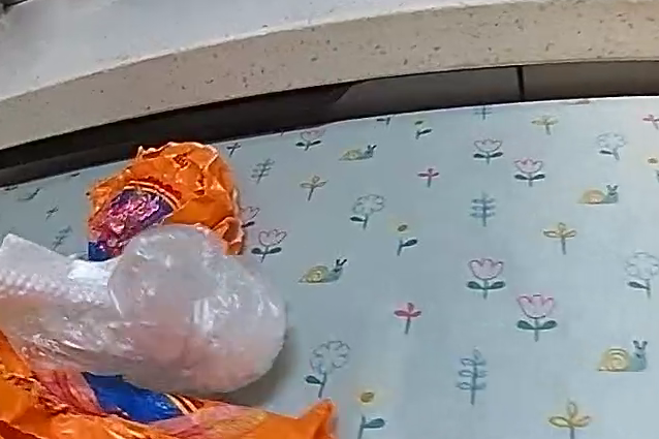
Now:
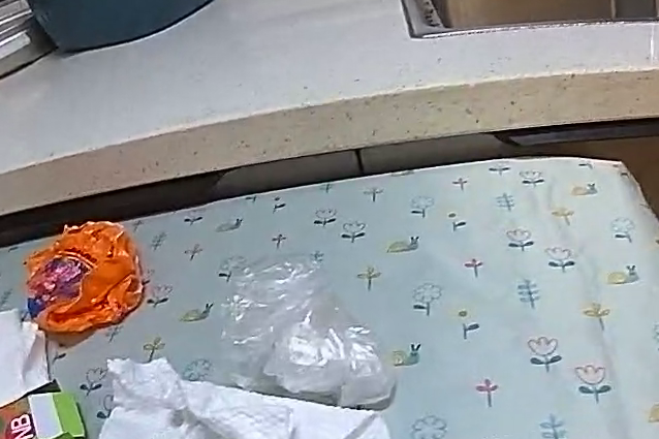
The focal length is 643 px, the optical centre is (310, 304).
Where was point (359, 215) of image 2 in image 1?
[533, 150]
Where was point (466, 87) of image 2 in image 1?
out of view
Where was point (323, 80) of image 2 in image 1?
out of view
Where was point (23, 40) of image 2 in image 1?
out of view
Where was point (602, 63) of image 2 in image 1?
out of view
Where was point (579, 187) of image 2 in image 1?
out of view
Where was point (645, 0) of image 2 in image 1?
out of view
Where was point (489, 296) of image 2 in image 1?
out of view
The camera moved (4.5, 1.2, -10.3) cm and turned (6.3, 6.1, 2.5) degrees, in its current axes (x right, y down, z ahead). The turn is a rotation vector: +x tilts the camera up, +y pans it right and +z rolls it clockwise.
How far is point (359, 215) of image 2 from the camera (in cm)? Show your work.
Same point in image 1: (533, 150)
Lens distortion: too large to triangulate
Depth by eye ≈ 43.6 cm
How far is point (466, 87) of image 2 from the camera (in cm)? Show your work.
Same point in image 1: out of view, so can't triangulate
Depth by eye ≈ 42.2 cm
